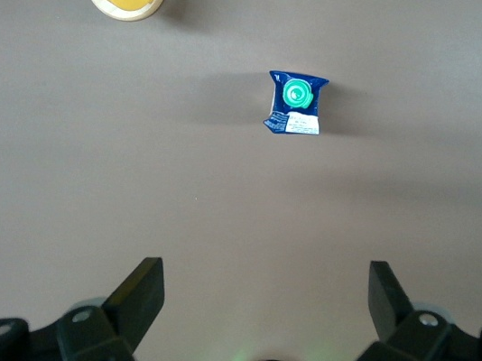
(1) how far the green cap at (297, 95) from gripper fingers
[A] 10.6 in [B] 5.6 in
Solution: [A] 10.6 in
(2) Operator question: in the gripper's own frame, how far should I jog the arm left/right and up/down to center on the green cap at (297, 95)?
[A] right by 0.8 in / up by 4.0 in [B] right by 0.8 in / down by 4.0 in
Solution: [A] right by 0.8 in / up by 4.0 in
